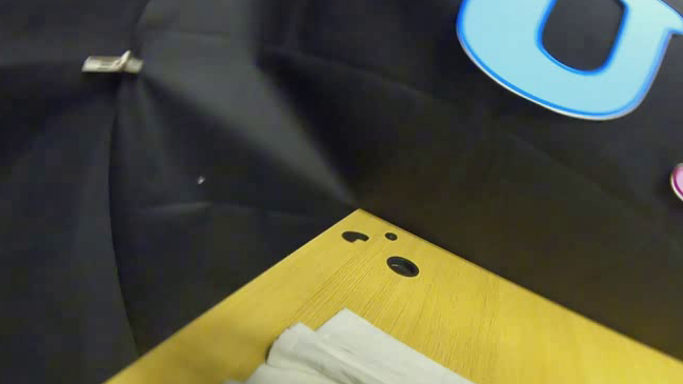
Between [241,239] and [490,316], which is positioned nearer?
[490,316]

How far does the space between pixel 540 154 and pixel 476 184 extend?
0.121 m

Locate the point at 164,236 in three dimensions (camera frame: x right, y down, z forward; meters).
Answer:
(-0.326, 0.077, 0.553)

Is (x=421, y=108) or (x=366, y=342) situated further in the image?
(x=421, y=108)

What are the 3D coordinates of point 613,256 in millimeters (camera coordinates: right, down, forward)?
(461, 103, 428)

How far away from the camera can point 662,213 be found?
13.89 inches

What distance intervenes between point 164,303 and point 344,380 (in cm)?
46.8

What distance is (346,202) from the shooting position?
0.636 m

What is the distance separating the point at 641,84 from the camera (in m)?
0.305

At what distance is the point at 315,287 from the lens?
0.379m

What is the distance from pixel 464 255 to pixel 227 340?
1.491ft

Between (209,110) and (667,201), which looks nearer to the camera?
(667,201)

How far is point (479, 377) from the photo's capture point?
29.4 centimetres

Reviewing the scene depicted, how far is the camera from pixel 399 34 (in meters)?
0.447

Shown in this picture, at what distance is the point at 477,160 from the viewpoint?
49.6cm

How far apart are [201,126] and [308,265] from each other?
1.109 ft

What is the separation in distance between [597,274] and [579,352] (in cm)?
16.9

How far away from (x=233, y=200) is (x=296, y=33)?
35.0cm

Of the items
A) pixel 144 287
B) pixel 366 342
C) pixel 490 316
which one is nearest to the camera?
pixel 366 342

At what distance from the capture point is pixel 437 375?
28.1cm

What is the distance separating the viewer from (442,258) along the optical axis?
0.564 metres

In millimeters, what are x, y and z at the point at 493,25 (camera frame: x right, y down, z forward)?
(190, -267, 373)

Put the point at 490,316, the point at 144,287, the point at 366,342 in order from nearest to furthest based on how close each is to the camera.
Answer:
the point at 366,342, the point at 490,316, the point at 144,287
